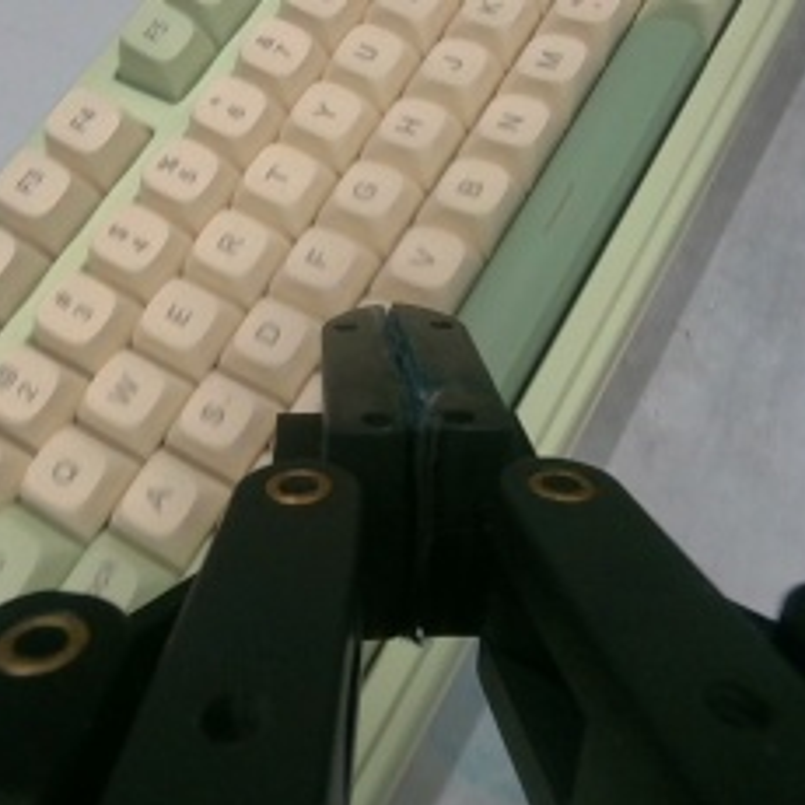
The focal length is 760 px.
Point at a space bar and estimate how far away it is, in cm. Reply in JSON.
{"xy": [554, 236], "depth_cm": 14.8}
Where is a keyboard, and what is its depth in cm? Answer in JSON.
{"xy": [302, 159], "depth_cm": 16.2}
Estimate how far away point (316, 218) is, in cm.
16.3
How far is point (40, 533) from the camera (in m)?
0.140
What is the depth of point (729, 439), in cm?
15.6
